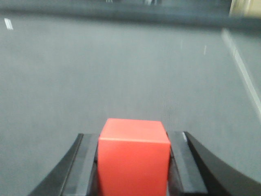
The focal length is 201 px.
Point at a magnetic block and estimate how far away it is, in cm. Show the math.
Position in the image: (134, 157)
Edges: (97, 157), (170, 157)
Span in pixels = 170 − 97 = 73 px
True span ≈ 3.4 cm
Distance from the camera = focal length × true span ÷ span in pixels = 201 × 3.4 ÷ 73 = 9.4 cm
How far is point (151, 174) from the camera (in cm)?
9.5
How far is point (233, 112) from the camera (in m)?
0.513
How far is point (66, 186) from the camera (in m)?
0.068
